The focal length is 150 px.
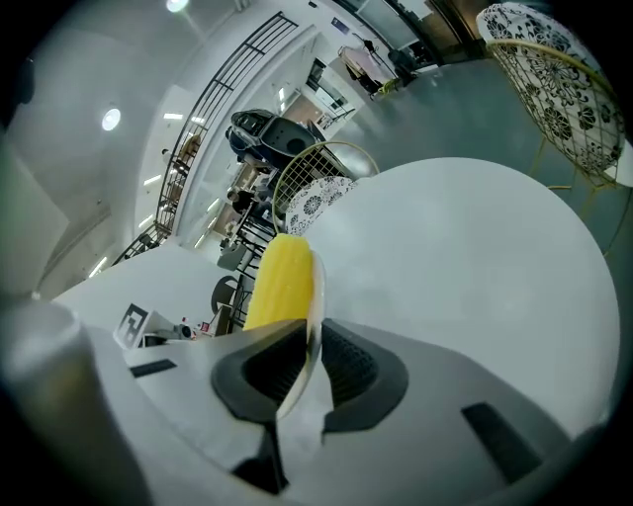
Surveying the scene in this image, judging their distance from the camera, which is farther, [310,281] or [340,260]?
[340,260]

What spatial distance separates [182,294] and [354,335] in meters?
3.402

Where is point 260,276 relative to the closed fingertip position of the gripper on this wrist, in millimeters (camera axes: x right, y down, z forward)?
(-42, -30, 22)

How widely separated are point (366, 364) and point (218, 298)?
2.232 meters

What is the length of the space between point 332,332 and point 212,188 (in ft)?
17.911

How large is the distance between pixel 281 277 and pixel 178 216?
19.907ft

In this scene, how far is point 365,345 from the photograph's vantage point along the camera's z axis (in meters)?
0.068

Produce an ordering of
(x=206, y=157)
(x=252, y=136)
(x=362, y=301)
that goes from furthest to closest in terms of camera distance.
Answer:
1. (x=206, y=157)
2. (x=252, y=136)
3. (x=362, y=301)

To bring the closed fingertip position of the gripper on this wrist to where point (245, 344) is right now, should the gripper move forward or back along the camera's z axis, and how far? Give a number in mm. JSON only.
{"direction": "back", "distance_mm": 44}

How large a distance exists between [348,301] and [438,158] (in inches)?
9.15

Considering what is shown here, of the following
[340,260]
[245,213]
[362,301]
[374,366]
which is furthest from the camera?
[245,213]

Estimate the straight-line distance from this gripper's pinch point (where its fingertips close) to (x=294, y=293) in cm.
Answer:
2.4

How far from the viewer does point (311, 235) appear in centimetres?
33.0

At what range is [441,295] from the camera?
106mm

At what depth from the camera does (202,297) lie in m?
2.451

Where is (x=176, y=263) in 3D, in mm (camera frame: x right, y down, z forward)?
(-3009, 282, 2545)

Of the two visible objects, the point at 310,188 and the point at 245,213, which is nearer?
the point at 310,188

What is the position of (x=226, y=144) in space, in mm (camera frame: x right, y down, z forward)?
(-2557, -3022, 3369)

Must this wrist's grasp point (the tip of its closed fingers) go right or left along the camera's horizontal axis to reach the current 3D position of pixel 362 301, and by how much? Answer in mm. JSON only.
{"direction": "right", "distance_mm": 63}

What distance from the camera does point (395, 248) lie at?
16.6cm

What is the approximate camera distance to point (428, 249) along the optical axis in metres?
0.132

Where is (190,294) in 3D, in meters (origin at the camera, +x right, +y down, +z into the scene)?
(-2.407, 0.841, 2.325)

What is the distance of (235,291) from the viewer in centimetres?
187.6

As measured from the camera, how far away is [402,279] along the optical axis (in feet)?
0.471

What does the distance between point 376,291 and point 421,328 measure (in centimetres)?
6.4

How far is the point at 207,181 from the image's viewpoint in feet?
12.376
